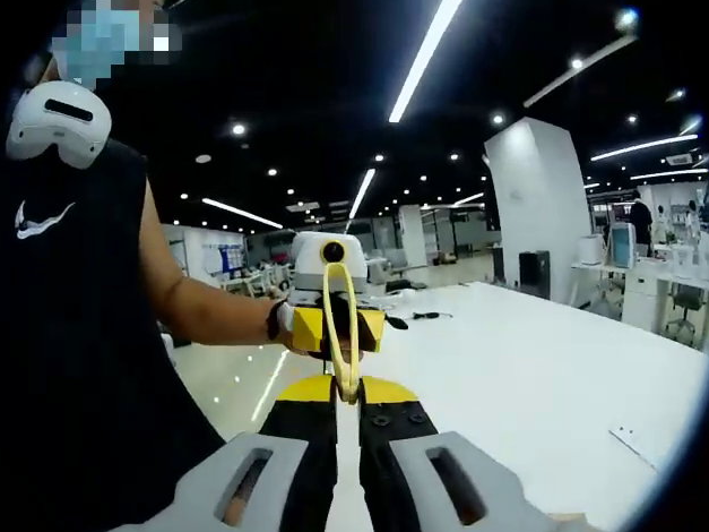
From the camera, how far is the white desk located at (535, 380)?
a. 46 centimetres
b. 21 centimetres
c. 31 centimetres
-> a. 46 centimetres
From where this photo was taken, how far away is the surface at (352, 144)?
a. 707 centimetres
b. 334 centimetres
-> b. 334 centimetres
Check if the surface at (550, 279) is closer to camera than the surface at (339, 277).
a. No
b. Yes
-> a. No
Is the camera closer to the surface at (447, 147) than to the surface at (428, 213)?
a. No
b. Yes
-> b. Yes
please estimate depth for the surface at (250, 339)
a. 33 centimetres
b. 63 centimetres
-> a. 33 centimetres
Give me the range from the camera to the surface at (204, 219).
a. 499 centimetres
b. 305 centimetres
-> a. 499 centimetres
Estimate the distance that separates the surface at (428, 213) and the white desk located at (535, 380).
a. 555 centimetres
b. 314 centimetres
-> a. 555 centimetres
